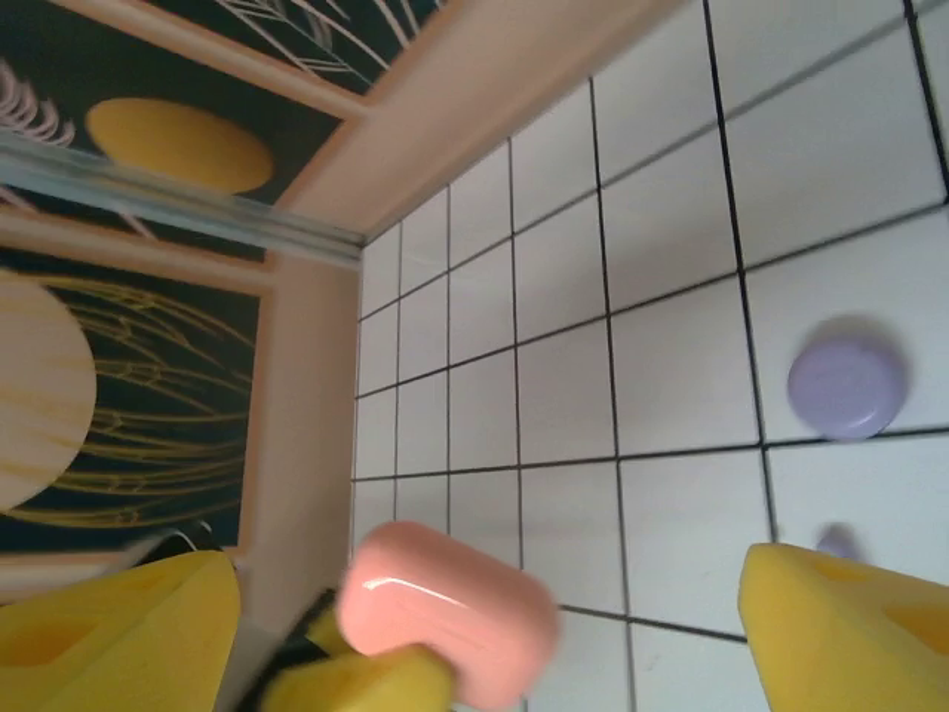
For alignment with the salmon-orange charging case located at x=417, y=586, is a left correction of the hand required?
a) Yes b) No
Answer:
a
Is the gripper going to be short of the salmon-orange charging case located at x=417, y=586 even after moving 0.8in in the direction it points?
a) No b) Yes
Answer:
b
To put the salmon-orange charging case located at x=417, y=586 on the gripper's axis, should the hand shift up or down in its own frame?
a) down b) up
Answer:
a
